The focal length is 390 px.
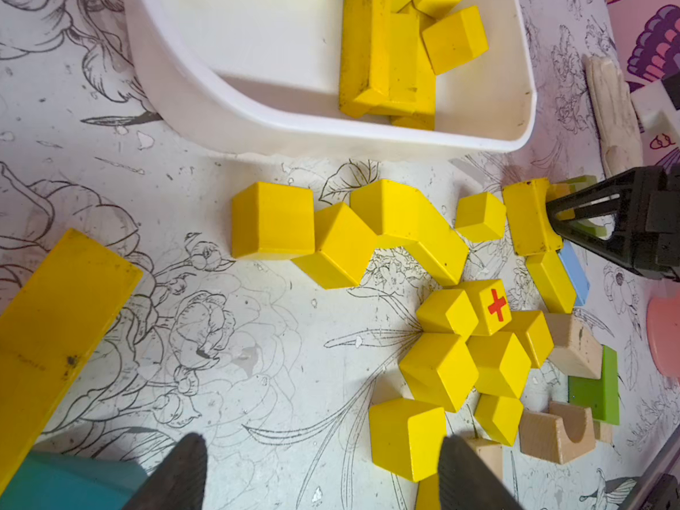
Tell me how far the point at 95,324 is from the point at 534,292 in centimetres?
33.7

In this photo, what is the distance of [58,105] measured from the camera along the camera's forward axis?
0.149 meters

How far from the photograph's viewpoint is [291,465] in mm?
193

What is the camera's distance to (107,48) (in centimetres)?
16.1

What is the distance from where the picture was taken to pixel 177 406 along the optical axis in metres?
0.164

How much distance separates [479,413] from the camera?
0.917 feet

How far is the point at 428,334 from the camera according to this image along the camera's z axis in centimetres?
25.2

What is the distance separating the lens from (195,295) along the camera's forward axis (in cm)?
17.3

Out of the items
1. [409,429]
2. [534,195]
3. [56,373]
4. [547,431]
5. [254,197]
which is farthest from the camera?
[534,195]

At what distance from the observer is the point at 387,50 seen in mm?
229

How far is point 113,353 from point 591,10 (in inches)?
27.27

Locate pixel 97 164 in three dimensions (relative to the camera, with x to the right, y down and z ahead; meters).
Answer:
(-0.100, -0.035, 0.155)

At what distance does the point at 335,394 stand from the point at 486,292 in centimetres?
11.9

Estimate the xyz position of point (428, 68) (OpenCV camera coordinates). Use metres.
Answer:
(0.060, -0.121, 0.265)

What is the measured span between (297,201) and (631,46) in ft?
2.323

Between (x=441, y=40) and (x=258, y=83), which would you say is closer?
(x=258, y=83)

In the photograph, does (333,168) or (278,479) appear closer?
(278,479)

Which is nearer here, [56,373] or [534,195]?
[56,373]

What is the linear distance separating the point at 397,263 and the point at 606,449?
0.314 meters

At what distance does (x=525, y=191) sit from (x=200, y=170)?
0.888 feet

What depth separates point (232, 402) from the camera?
17.8cm

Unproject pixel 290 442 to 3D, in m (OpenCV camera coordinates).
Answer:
(-0.025, 0.086, 0.193)

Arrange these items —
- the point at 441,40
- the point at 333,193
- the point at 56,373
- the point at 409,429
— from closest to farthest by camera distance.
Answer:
1. the point at 56,373
2. the point at 409,429
3. the point at 333,193
4. the point at 441,40
